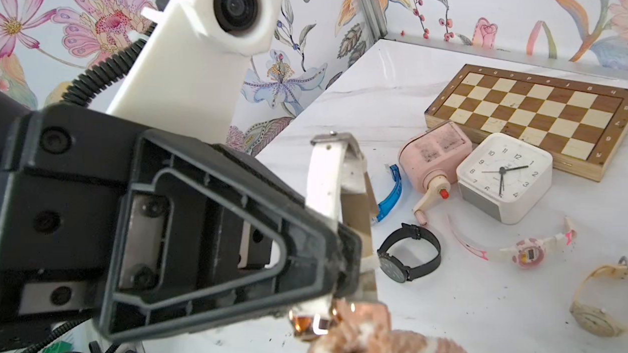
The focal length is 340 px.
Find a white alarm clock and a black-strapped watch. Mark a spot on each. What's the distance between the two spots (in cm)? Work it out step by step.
White alarm clock: pixel (504, 175), depth ≈ 40.1 cm
Black-strapped watch: pixel (391, 267), depth ≈ 39.5 cm
Difference in the image plane ≈ 16.9 cm
Depth difference = 40.1 − 39.5 = 0.6 cm
Total distance = √(difference in the image plane² + depth difference²) = √(16.9² + 0.6²) = 16.9 cm
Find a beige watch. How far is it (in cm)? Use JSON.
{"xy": [598, 323], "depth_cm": 29.6}
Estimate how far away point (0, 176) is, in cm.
9.2
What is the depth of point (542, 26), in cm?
54.9
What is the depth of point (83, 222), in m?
0.10
